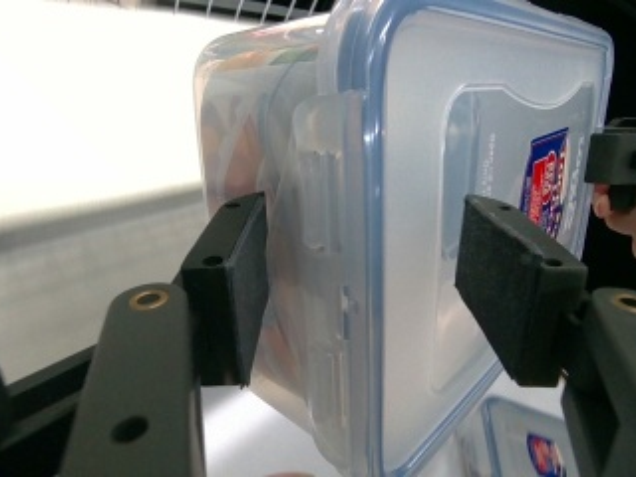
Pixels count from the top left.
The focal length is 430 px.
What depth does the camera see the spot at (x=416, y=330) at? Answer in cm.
13.6 cm.
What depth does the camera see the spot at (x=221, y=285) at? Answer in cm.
7.9 cm.
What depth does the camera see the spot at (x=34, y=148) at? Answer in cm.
40.6 cm.
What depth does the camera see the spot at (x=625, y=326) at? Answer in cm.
6.4 cm.
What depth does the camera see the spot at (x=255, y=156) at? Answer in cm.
12.5 cm.
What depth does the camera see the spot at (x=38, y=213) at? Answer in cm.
35.9 cm.
